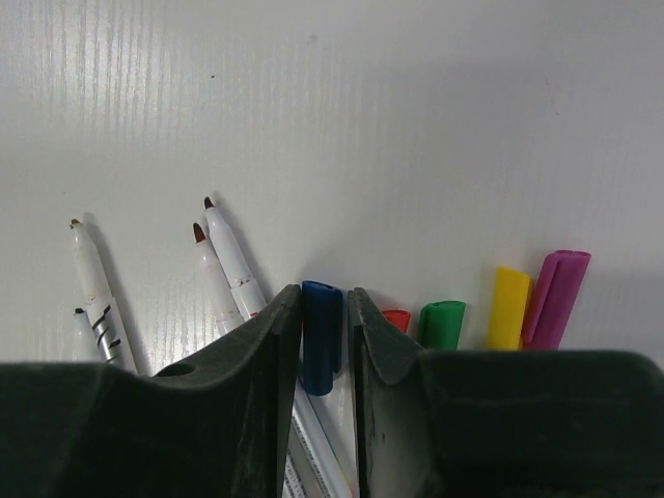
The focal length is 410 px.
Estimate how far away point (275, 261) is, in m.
0.150
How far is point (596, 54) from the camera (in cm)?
13.8
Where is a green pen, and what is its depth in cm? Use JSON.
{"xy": [441, 319], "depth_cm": 14.4}
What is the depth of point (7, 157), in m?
0.148
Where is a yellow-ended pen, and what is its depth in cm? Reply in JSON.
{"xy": [513, 285], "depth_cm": 14.2}
